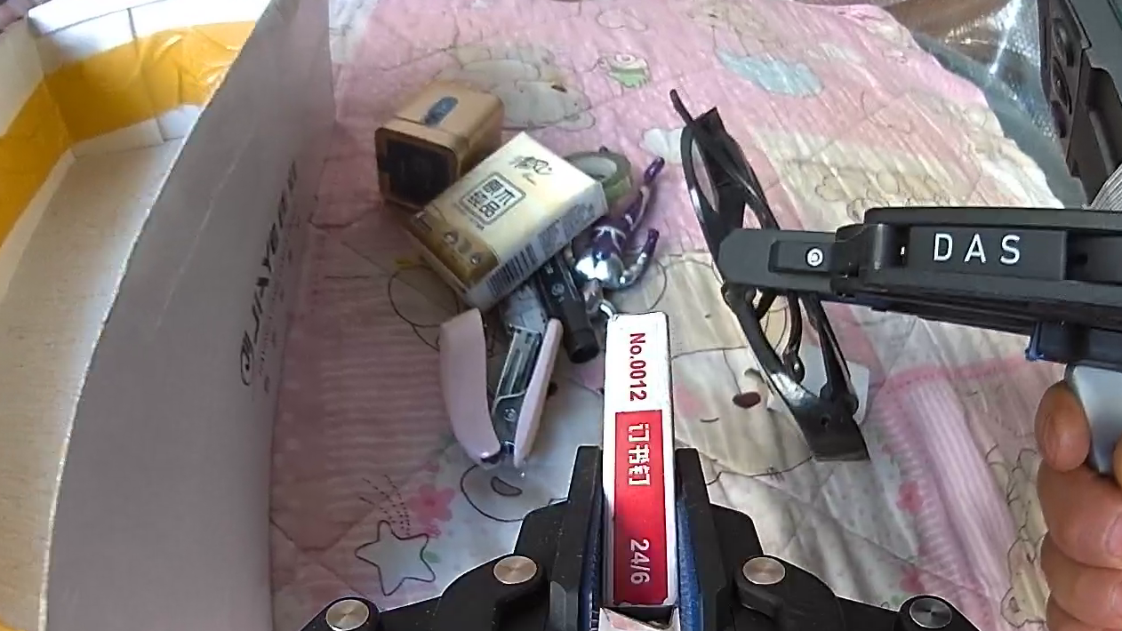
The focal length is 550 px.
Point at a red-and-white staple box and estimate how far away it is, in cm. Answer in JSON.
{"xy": [633, 382], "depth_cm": 11.7}
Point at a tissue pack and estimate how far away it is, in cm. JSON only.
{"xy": [507, 227], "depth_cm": 21.9}
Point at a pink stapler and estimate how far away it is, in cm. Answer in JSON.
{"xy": [505, 394], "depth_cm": 19.3}
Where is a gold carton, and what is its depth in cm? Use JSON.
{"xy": [436, 147], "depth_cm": 22.7}
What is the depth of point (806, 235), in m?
0.156
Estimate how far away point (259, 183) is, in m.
0.161
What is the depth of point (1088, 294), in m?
0.076
